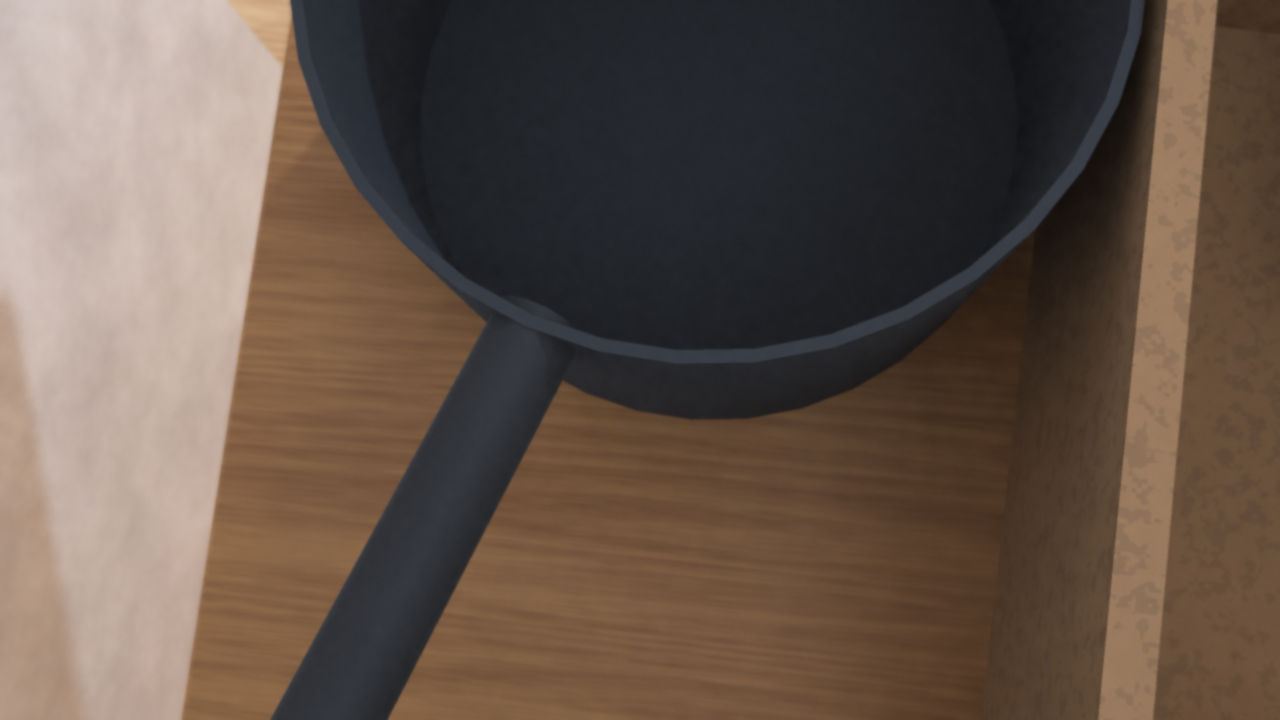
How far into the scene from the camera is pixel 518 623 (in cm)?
39.8

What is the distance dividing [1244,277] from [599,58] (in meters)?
0.209

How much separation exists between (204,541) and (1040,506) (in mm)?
661

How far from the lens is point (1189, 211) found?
0.936ft

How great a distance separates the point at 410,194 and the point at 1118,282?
19.6cm

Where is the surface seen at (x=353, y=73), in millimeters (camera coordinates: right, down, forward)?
(-76, -76, 350)

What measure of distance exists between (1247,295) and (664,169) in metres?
0.180

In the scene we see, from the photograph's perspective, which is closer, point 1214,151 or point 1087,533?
point 1087,533

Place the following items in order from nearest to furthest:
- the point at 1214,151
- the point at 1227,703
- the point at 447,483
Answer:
the point at 447,483 < the point at 1227,703 < the point at 1214,151

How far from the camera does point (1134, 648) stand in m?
0.270

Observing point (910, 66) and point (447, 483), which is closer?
point (447, 483)

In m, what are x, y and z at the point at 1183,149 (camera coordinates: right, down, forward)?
(0.118, -0.046, 0.288)

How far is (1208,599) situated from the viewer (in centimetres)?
38.3

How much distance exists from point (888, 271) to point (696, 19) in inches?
4.02

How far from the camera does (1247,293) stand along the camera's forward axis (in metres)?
0.398

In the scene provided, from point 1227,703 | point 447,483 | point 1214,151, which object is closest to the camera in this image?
point 447,483

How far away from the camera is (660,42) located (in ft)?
1.389

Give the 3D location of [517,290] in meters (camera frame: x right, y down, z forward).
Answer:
(-0.038, -0.022, 0.412)

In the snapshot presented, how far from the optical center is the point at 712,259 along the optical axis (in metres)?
0.410

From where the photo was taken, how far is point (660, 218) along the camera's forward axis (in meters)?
0.413

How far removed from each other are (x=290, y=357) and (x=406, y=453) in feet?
0.160

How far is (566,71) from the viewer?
424 millimetres
